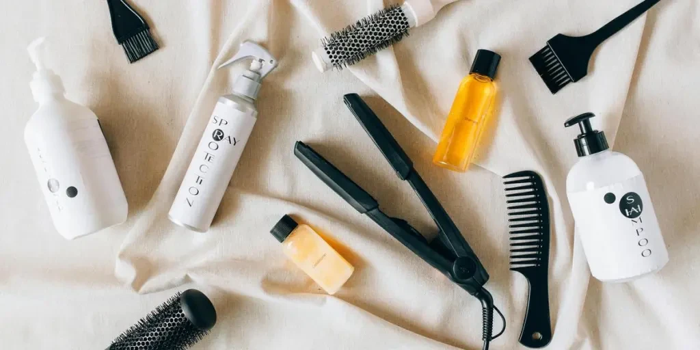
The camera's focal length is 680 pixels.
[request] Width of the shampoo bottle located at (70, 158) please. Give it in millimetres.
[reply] 79
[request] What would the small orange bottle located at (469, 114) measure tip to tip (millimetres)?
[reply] 137
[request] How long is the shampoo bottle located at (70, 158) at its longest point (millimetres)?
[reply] 210
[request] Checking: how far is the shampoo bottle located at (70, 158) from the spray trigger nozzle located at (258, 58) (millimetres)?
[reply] 224
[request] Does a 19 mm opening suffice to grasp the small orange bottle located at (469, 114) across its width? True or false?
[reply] false
